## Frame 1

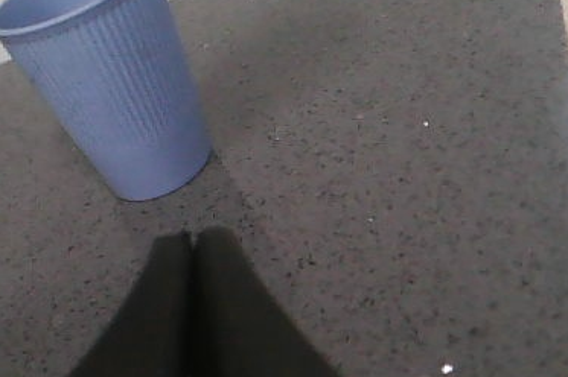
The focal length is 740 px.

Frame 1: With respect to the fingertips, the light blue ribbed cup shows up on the left side of the frame.
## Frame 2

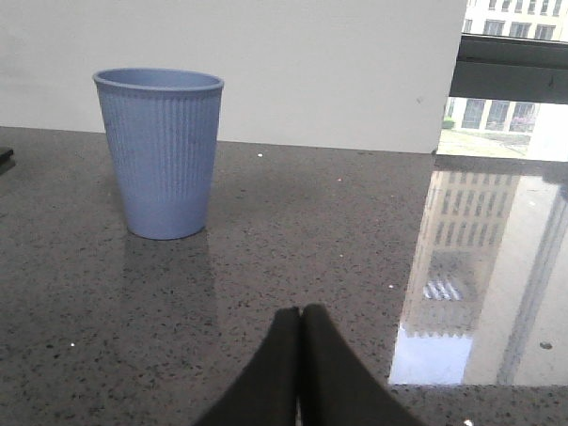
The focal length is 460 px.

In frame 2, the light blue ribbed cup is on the left.
